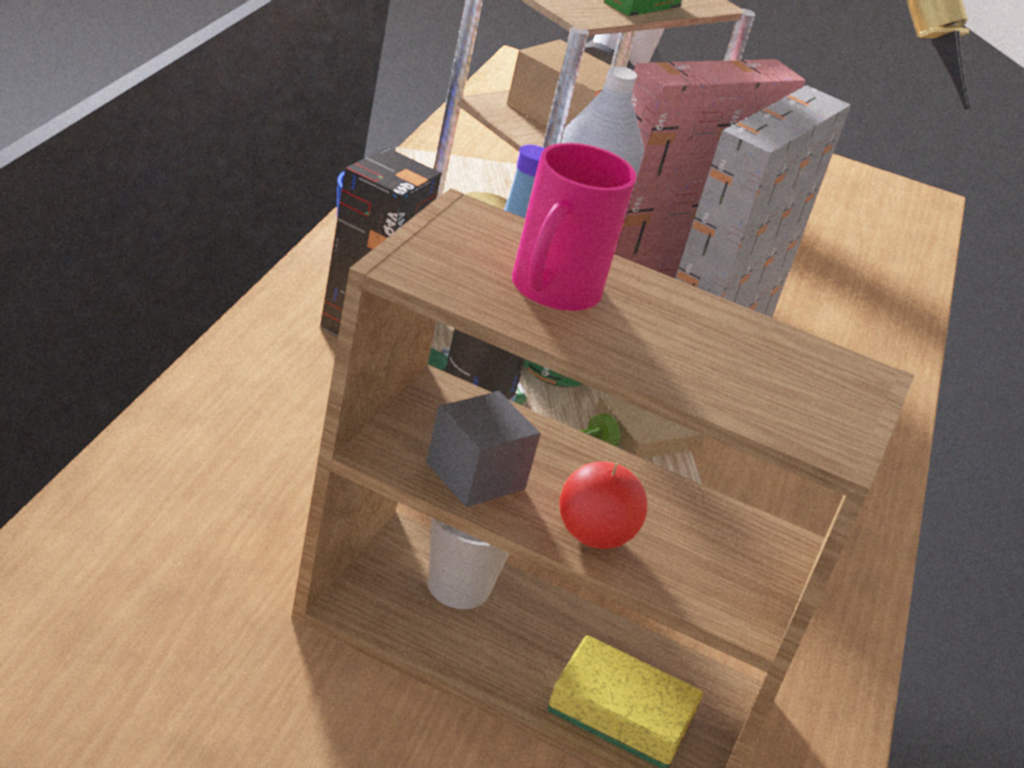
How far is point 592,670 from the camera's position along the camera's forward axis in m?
1.17

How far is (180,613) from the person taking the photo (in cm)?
118.5

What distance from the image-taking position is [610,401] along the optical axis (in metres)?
1.52

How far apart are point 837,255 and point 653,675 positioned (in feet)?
3.10

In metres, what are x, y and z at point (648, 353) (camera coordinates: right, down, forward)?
(0.095, -0.021, 1.005)

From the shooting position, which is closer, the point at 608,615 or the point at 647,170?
the point at 608,615

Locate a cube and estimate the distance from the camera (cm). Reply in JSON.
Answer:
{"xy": [482, 448], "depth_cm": 106.0}

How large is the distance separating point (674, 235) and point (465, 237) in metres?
0.63

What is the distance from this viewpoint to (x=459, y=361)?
1.43 meters

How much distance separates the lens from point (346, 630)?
1192mm

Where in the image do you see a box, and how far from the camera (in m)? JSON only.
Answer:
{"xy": [761, 199], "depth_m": 1.483}

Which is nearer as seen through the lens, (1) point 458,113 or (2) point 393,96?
(1) point 458,113

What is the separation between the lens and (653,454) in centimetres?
149.5

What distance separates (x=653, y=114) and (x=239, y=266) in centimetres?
81.3

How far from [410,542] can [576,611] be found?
160 millimetres

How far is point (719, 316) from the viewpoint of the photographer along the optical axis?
1.07m

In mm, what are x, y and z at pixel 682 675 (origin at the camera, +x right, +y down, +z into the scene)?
(145, 248, 1231)

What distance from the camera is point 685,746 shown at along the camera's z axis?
116.6 cm

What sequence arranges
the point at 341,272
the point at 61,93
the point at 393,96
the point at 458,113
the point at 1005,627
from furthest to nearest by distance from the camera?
the point at 393,96, the point at 61,93, the point at 1005,627, the point at 458,113, the point at 341,272
